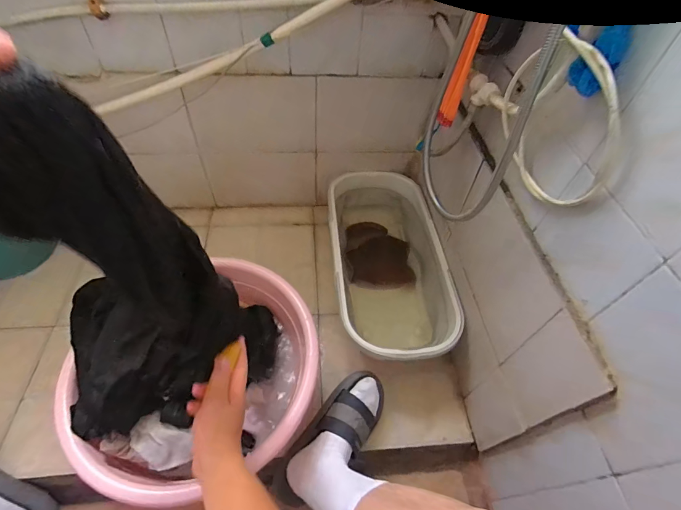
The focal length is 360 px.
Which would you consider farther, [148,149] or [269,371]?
[148,149]

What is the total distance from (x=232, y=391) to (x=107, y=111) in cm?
66.5

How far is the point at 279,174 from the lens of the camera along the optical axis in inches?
39.01

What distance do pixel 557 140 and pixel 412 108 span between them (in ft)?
1.448

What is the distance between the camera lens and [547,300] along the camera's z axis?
1.565 feet

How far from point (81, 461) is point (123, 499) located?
8.3 centimetres

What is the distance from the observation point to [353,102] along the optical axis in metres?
0.845

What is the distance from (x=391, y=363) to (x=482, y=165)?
45.2 cm

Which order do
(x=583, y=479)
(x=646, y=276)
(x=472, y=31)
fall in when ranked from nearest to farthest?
(x=646, y=276)
(x=583, y=479)
(x=472, y=31)

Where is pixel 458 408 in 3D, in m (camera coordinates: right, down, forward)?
(0.246, 0.323, 0.748)

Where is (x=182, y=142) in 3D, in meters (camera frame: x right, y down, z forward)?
(-0.389, -0.277, 0.877)

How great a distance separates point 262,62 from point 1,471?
89.2cm

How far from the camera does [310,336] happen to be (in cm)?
64.5

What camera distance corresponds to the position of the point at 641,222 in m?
0.364

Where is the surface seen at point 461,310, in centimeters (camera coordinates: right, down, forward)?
(24.6, 11.2, 72.7)

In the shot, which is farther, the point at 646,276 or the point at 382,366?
the point at 382,366

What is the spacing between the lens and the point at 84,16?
661mm

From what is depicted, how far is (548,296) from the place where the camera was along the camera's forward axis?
1.556ft

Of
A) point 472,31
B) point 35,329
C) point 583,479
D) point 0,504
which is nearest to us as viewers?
point 583,479

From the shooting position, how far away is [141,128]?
2.643 feet

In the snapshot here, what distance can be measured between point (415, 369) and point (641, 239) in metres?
0.519

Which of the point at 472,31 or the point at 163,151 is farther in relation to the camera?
the point at 163,151

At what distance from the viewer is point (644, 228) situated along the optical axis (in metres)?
0.360
